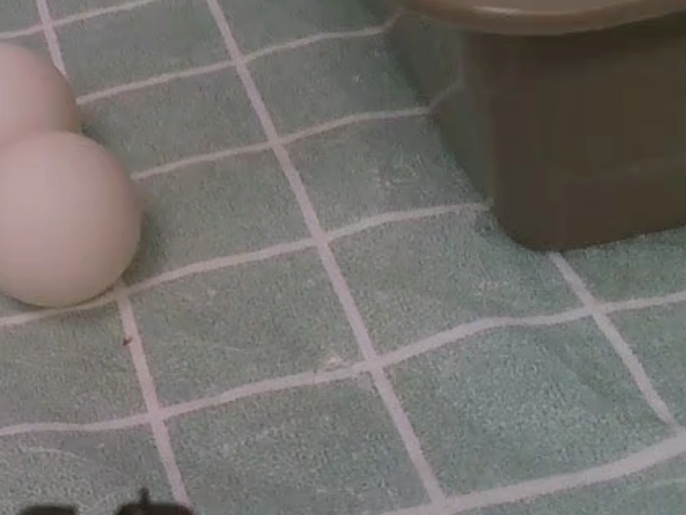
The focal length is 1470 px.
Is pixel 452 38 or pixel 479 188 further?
pixel 479 188

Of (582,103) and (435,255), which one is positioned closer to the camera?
(582,103)

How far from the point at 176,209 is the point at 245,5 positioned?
0.294 feet

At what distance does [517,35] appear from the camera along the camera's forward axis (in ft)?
0.855

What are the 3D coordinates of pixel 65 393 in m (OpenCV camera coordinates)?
(-0.059, 0.030, 0.313)

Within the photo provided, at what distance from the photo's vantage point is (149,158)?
0.372 metres

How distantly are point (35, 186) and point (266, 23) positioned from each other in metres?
0.118

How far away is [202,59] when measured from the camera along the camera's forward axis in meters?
0.404

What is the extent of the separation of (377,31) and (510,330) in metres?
0.117

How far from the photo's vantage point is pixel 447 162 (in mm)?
363

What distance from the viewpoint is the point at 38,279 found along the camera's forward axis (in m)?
0.321

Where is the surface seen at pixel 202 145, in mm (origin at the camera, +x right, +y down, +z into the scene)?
(-35, -29, 375)

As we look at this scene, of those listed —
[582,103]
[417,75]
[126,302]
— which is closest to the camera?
[582,103]

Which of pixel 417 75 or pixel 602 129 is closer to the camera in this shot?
pixel 602 129

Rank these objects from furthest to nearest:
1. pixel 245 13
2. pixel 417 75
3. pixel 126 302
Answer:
1. pixel 245 13
2. pixel 417 75
3. pixel 126 302

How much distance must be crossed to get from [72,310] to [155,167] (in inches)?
2.09

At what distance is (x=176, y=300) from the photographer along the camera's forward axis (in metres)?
0.333

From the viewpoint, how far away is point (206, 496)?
0.958 ft

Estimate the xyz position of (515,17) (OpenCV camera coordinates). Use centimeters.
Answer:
(2.8, -4.0, 25.6)

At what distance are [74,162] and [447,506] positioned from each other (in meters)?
0.109

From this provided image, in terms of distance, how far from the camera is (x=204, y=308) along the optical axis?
0.331 meters

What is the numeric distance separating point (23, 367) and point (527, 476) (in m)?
0.109

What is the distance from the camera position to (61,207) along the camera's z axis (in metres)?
0.315
